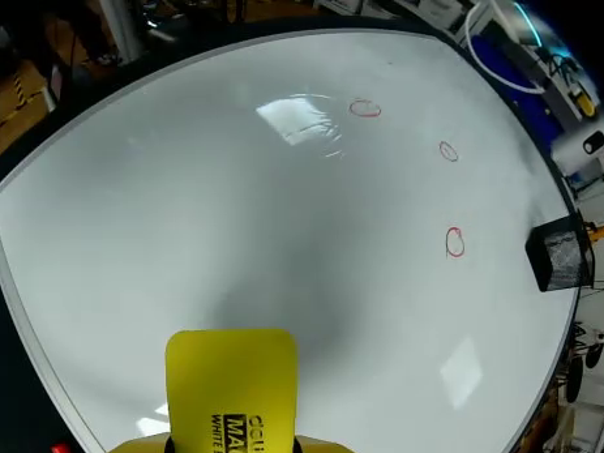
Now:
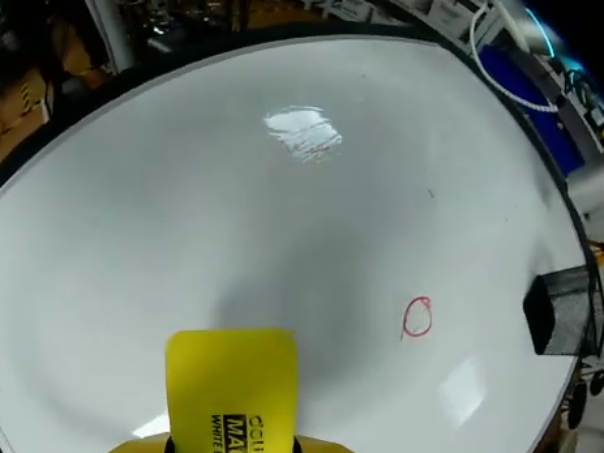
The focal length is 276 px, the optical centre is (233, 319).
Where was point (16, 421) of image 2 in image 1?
[81, 358]
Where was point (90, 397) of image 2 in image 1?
[191, 309]
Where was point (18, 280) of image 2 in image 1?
[94, 204]
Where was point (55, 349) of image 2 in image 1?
[146, 264]
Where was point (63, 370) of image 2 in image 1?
[156, 285]
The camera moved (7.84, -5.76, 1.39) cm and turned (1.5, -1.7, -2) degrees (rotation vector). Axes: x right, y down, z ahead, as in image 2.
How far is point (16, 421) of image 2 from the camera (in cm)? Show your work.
Same point in image 1: (81, 358)
Lens distortion: too large to triangulate
Depth ≈ 17.0 cm
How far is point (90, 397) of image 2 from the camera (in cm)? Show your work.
Same point in image 1: (191, 309)
Lens distortion: too large to triangulate
Depth ≈ 17.0 cm
